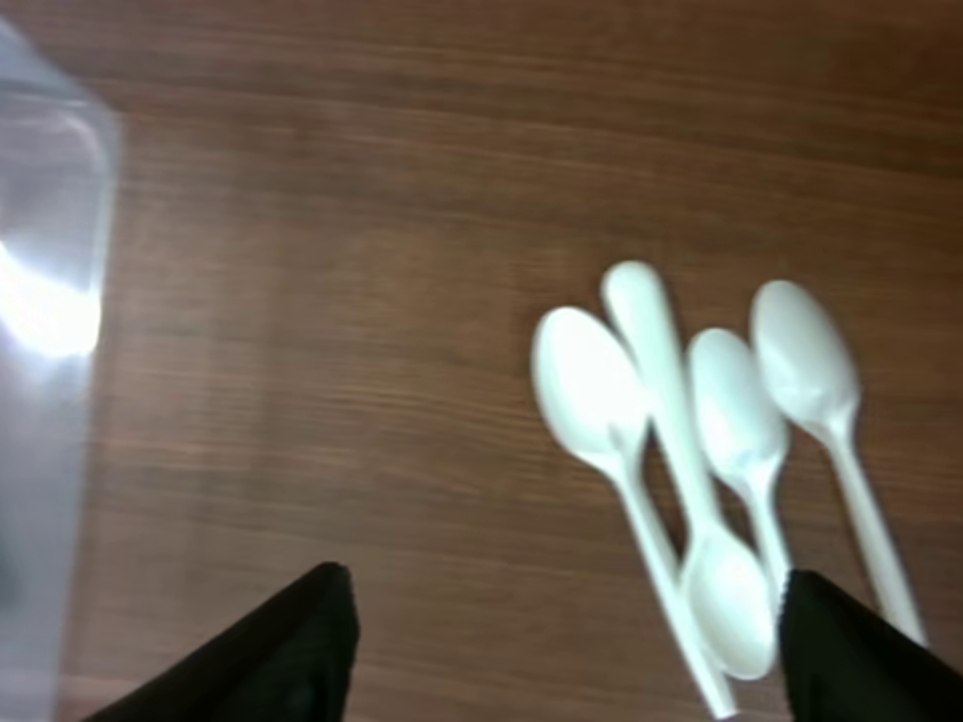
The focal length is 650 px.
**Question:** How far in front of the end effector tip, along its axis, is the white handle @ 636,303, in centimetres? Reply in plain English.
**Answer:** Along the gripper's pointing direction, the white handle @ 636,303 lies ahead of the fingertips by 16.3 cm.

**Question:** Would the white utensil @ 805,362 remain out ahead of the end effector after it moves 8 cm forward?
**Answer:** yes

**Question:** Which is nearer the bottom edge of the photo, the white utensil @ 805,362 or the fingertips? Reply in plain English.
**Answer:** The fingertips are closer to the bottom edge than the white utensil @ 805,362.

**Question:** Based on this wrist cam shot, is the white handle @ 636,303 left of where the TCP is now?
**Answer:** no

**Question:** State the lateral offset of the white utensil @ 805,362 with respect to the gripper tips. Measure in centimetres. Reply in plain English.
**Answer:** The horizontal offset in the image from the tool tip to the white utensil @ 805,362 is 9.2 cm to the right.

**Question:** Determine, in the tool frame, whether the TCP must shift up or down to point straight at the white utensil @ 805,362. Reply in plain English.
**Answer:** In the end effector's frame, the vertical direction toward the white utensil @ 805,362 is down.

